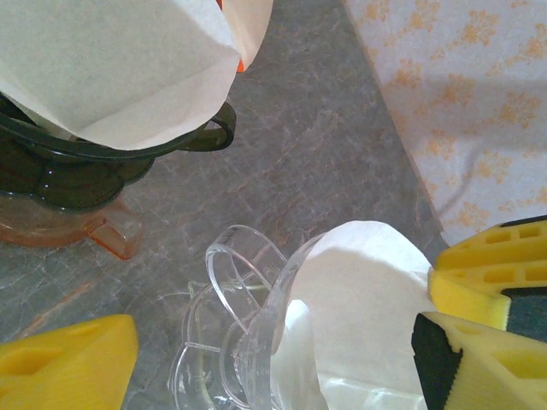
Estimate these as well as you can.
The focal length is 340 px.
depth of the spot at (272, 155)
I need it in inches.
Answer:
I'd estimate 15.4 in.
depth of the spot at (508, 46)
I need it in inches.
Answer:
I'd estimate 19.7 in.
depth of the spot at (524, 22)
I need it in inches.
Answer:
I'd estimate 18.9 in.
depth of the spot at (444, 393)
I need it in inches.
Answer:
I'd estimate 3.1 in.
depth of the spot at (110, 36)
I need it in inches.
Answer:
I'd estimate 5.9 in.
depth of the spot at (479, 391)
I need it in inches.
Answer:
I'd estimate 2.6 in.
